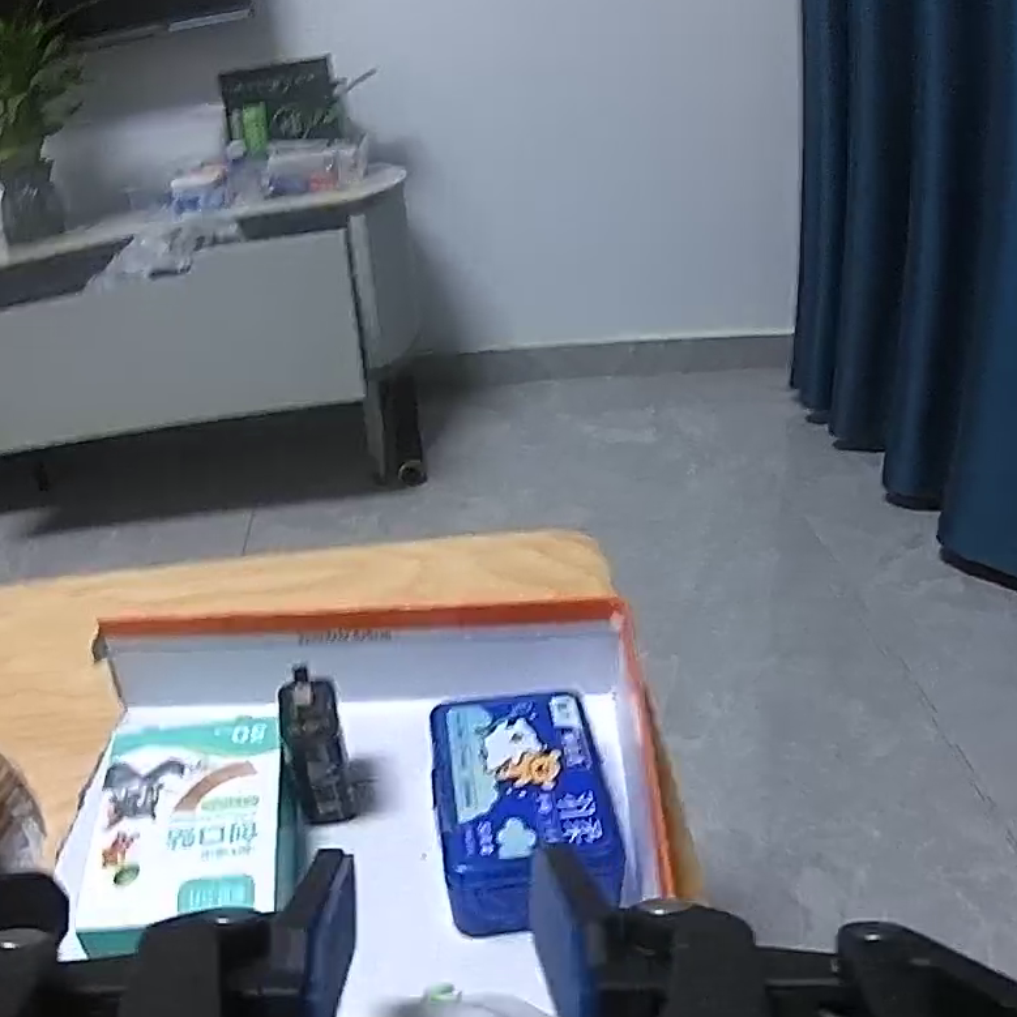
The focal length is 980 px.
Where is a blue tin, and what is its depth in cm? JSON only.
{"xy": [524, 806], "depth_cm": 31.5}
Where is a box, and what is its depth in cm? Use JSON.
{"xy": [367, 623], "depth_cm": 39.8}
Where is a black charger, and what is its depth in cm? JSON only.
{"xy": [321, 753], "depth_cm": 34.1}
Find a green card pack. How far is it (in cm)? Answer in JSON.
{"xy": [191, 832], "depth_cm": 32.0}
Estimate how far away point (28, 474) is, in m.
1.623
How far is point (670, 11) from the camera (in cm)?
132.1
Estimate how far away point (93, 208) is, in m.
1.490
